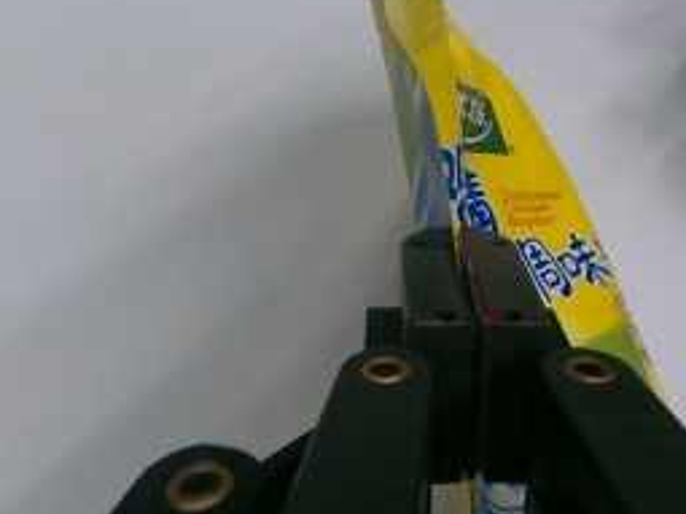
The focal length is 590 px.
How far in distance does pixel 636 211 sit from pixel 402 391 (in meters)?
0.196

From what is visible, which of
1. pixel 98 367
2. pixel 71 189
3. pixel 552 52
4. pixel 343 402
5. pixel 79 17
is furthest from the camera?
pixel 552 52

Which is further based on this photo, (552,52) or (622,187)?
(552,52)

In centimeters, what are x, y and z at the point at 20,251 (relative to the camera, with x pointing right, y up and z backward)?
(-9.9, 0.2, -19.0)

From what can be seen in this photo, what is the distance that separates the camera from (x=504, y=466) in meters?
0.082

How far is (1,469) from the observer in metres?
0.165

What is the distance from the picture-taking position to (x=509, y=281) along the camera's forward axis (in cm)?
9.0

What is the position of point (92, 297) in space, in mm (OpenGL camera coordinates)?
(-76, -12, -187)

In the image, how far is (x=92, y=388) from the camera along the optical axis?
0.578 feet

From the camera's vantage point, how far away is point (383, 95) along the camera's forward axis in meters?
0.232

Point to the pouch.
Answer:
[525, 227]

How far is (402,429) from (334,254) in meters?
0.142

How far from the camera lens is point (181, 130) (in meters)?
0.214

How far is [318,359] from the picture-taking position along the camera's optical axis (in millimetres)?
188

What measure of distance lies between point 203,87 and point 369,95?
64mm

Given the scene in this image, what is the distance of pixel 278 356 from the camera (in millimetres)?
186

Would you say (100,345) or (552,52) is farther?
(552,52)

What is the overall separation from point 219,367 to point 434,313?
0.115m
